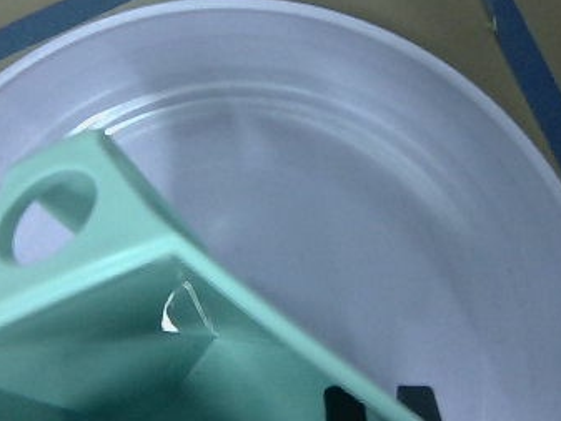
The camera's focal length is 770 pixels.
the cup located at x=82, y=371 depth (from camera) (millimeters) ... 163
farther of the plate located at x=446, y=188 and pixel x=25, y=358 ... plate located at x=446, y=188
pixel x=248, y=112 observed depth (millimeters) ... 215
